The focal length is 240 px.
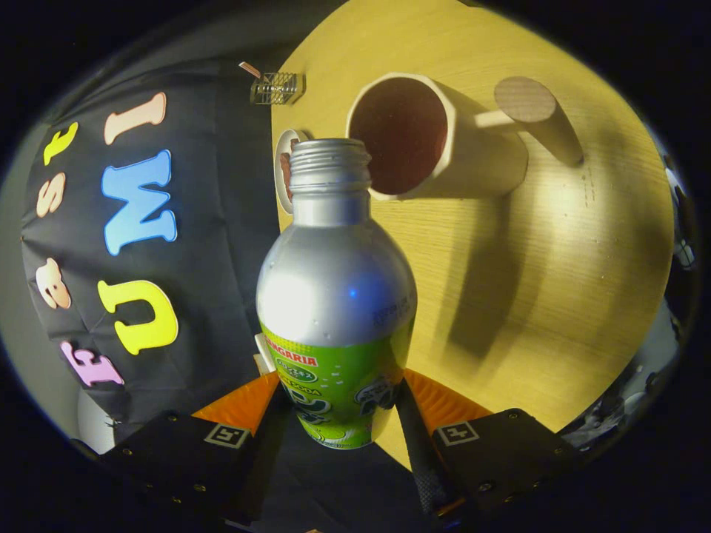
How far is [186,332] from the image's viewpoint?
636 mm

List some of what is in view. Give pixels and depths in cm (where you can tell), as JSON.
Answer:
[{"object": "bottle", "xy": [336, 296], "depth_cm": 7.3}, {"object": "coaster", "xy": [284, 172]}]

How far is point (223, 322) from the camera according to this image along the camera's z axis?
2.295 feet

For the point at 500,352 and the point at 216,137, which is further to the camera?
the point at 216,137

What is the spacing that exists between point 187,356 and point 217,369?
123 millimetres

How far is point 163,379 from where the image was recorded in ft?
1.913

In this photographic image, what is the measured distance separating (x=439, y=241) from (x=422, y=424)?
205 millimetres

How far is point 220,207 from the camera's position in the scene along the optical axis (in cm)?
64.8

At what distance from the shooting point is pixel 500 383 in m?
0.200

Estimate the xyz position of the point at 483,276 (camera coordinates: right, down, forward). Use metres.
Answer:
(0.122, 0.010, 0.208)

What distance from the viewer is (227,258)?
2.243 feet

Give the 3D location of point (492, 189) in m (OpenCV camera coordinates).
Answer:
(0.097, -0.063, 0.143)

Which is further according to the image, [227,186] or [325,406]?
[227,186]

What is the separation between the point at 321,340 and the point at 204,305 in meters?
0.764

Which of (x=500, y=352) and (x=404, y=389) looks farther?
(x=500, y=352)

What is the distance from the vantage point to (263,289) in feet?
0.274

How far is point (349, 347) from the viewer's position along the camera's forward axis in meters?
0.077

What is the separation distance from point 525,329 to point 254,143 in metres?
0.869
